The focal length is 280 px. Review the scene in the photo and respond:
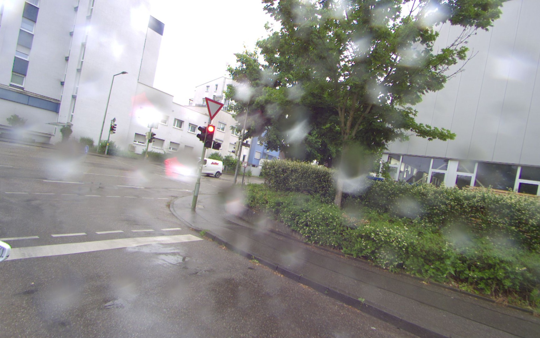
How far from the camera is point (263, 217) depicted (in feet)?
26.9

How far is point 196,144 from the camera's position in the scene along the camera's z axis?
142ft

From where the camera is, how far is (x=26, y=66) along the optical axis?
29.2 m

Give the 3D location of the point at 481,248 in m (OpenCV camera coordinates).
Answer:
(3.84, 1.25, 5.06)

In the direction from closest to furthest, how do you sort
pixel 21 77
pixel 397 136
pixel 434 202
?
pixel 434 202 → pixel 397 136 → pixel 21 77

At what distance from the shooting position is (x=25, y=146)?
23715mm

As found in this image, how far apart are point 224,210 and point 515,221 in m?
8.85

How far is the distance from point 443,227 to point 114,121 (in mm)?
31309

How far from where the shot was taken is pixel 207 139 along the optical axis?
44.5 m

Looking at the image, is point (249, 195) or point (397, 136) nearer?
point (397, 136)

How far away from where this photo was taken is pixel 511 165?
13.0 meters

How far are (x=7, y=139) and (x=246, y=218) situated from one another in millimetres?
30128

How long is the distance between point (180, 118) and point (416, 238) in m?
39.3

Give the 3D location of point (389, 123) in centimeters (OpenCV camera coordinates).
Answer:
(322, -138, 754)

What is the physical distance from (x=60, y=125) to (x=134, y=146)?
7843 millimetres

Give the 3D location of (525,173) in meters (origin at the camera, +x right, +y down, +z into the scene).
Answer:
(11.53, -0.12, 12.61)

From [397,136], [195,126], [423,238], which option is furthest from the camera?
[195,126]

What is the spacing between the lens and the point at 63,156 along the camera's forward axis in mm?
22029

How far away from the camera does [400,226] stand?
250 inches

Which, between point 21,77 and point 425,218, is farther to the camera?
point 21,77

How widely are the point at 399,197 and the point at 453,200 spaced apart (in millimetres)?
1323

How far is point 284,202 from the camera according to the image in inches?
326
